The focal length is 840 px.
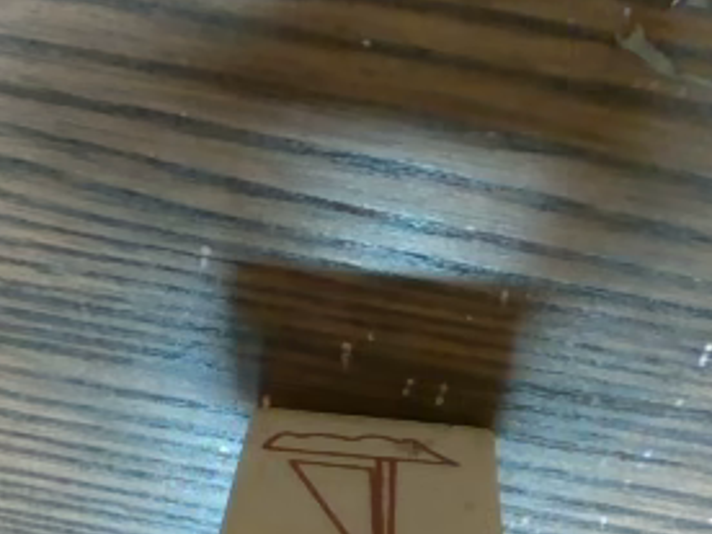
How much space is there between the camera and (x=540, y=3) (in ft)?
0.263

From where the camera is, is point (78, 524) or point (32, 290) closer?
point (32, 290)

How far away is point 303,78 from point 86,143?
0.025m

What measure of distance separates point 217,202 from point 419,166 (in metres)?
0.023

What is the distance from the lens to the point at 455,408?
105 millimetres

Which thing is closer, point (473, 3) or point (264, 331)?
point (473, 3)

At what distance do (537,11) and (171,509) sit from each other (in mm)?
83

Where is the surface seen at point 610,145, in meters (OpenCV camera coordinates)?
(0.026, -0.012, 0.086)

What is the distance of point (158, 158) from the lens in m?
0.091

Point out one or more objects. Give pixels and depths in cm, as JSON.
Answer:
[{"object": "single cream cube", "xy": [359, 519], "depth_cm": 9.0}]

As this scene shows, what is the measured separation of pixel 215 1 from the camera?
0.082 metres

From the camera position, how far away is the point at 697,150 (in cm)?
8.6

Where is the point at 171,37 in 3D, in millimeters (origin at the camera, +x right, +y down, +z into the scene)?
(-19, -23, 84)

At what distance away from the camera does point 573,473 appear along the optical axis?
0.357 ft

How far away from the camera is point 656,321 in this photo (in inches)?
3.80

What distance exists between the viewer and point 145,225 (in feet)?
0.313

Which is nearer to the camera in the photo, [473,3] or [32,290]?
[473,3]
